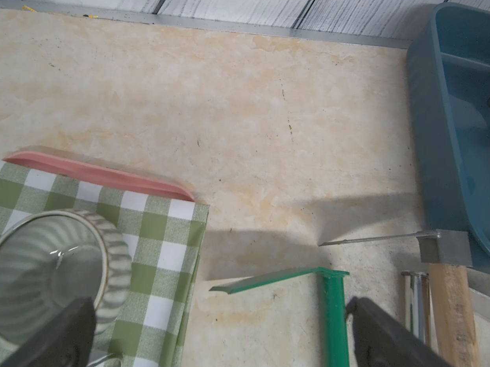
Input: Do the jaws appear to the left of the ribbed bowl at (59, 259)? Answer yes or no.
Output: No.
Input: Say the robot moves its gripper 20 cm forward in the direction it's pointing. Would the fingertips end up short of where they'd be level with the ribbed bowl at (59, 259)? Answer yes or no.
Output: No.
